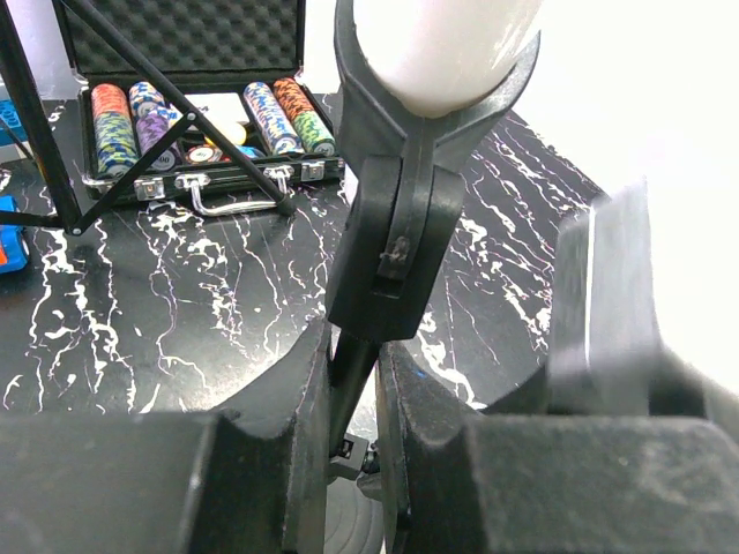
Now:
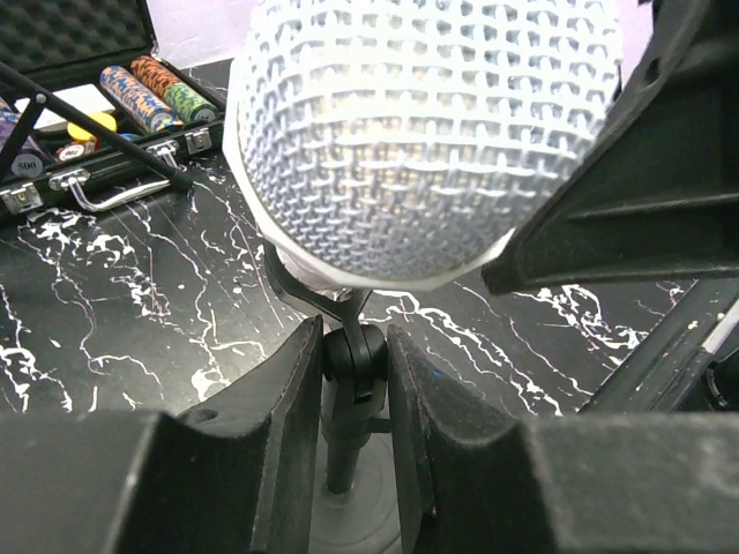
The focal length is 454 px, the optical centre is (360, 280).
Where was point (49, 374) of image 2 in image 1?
[124, 359]
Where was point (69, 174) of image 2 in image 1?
[193, 177]
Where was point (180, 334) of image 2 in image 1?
[244, 356]
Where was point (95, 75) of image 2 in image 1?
[241, 86]
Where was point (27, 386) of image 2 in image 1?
[104, 364]
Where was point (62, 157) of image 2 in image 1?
[192, 157]
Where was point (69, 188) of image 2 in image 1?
[190, 189]
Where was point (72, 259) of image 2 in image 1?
[173, 254]
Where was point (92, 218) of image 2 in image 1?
[200, 220]
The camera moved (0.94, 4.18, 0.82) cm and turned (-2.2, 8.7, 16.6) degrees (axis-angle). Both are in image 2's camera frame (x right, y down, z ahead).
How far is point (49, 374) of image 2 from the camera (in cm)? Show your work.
Same point in image 1: (124, 359)
Lens distortion: small
Corrected for the turn = (124, 359) rotated by (2.2, -8.7, -16.6) degrees = (66, 428)
Parallax in y = 428 - 374 = 54 px
Pixels from centre = 428 - 280 = 148 px
Depth = (focal length × move down - pixels from centre × move ahead) / parallax = (454 × 4.18 - 148 × 0.82) / 54 = (1897.72 - 121.36) / 54 = 1776.36 / 54 = 32.9 cm
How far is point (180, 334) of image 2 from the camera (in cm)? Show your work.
Same point in image 1: (244, 356)
Lens distortion: small
Corrected for the turn = (244, 356) rotated by (2.2, -8.7, -16.6) degrees = (195, 383)
Parallax in y = 383 - 334 = 49 px
Pixels from centre = 383 - 280 = 103 px
Depth = (focal length × move down - pixels from centre × move ahead) / parallax = (454 × 4.18 - 103 × 0.82) / 49 = (1897.72 - 84.46) / 49 = 1813.26 / 49 = 37.0 cm
